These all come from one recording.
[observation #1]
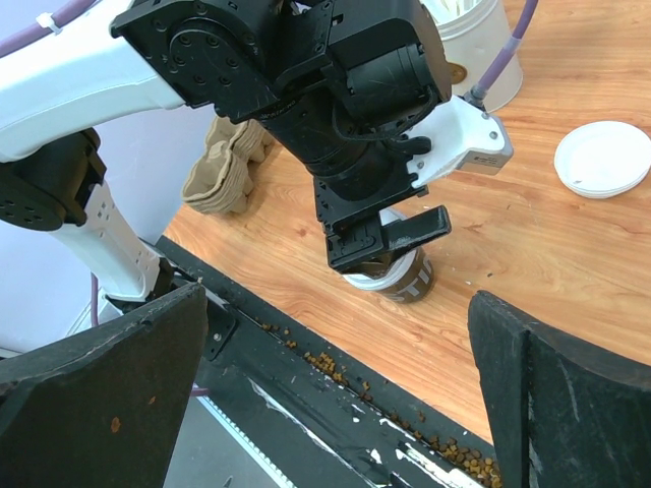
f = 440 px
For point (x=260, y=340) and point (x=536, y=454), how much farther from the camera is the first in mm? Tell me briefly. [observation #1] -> Close to 527 mm.
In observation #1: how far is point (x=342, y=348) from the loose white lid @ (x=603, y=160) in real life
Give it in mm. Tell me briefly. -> About 362 mm apart.
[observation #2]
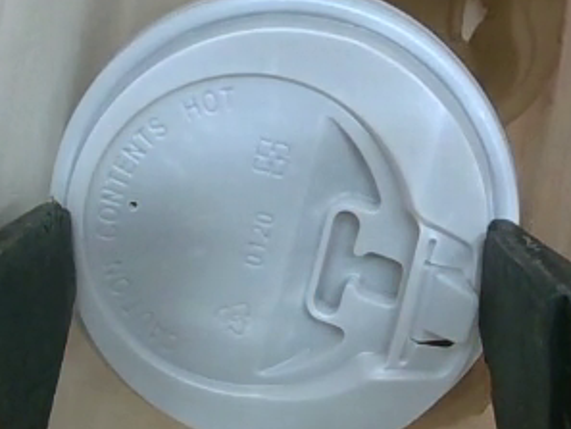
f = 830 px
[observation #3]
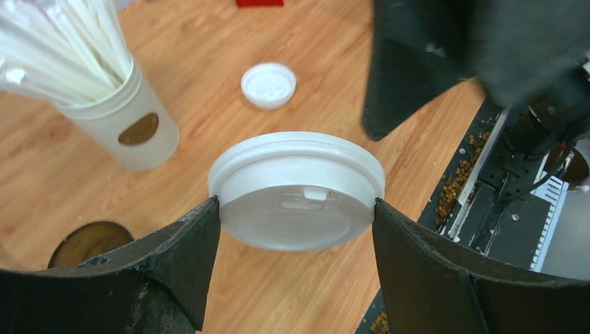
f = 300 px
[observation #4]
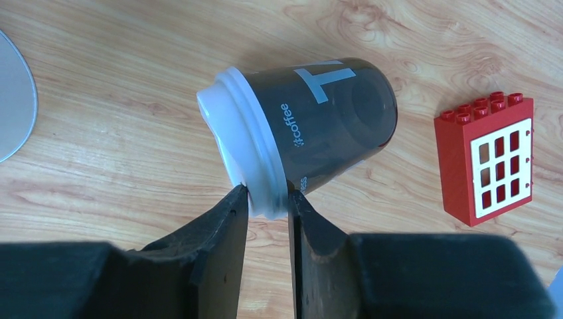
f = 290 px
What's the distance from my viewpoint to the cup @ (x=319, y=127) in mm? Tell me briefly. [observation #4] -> Close to 145 mm.
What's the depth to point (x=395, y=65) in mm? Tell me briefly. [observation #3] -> Approximately 139 mm.
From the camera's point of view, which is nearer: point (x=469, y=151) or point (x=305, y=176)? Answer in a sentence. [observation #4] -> Point (x=305, y=176) is closer.
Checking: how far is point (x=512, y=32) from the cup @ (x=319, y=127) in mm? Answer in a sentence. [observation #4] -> I get 216 mm.
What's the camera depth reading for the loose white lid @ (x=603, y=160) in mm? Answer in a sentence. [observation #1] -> It's about 439 mm away.
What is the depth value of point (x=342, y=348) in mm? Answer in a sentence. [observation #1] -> It's about 537 mm away.
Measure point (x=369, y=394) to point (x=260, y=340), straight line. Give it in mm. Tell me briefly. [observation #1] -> roughly 187 mm
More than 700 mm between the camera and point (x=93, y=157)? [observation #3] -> Nope
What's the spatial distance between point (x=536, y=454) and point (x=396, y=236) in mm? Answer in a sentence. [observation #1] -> That's roughly 251 mm.
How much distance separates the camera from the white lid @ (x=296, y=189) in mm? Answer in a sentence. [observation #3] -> The white lid @ (x=296, y=189) sits about 120 mm away.
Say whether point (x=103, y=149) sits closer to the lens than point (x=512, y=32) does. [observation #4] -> Yep
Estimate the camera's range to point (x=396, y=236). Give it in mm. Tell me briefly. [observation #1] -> Estimated at 335 mm.
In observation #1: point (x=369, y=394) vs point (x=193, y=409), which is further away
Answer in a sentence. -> Point (x=193, y=409) lies farther out.
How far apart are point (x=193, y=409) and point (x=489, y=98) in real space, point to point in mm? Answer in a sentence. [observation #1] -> That's roughly 585 mm.
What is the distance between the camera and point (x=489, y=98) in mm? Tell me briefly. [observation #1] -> Looks like 560 mm.
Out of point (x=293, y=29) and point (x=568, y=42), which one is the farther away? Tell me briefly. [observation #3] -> Probably point (x=293, y=29).
